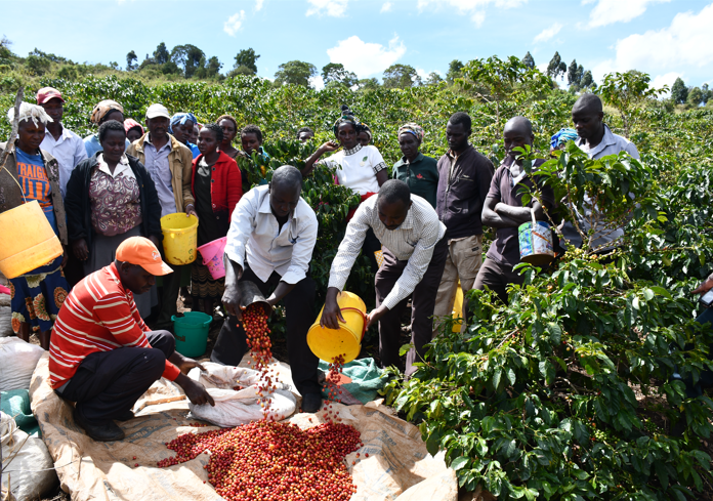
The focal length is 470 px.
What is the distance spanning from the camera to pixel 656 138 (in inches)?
365

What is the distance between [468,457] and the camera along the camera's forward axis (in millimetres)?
1980

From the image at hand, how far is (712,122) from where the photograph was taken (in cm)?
1438

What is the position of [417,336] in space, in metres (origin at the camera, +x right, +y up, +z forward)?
(0.42, -0.60, 3.25)

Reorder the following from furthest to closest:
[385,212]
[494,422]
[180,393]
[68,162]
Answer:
[68,162] > [180,393] > [385,212] > [494,422]

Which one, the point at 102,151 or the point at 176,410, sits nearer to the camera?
the point at 176,410

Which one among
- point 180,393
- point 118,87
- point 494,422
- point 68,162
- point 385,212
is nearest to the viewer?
point 494,422

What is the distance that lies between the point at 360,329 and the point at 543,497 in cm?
133

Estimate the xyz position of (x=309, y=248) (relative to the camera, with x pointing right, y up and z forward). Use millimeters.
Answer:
(-312, 14, 3127)

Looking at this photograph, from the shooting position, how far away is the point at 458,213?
11.9 ft

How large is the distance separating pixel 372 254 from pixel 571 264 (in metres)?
2.39

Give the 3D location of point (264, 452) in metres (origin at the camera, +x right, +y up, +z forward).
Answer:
(-0.52, -1.14, 2.63)

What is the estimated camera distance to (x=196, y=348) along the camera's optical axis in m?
3.79

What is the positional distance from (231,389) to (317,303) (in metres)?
1.27

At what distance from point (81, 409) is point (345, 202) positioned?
2.45 metres

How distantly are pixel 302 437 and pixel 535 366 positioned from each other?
1422 millimetres

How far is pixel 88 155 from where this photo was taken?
427cm

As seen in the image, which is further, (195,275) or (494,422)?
(195,275)

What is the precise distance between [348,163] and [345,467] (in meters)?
2.64

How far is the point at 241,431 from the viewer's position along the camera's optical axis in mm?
2781

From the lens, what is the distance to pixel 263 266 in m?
3.15

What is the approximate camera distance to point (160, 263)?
2.58m
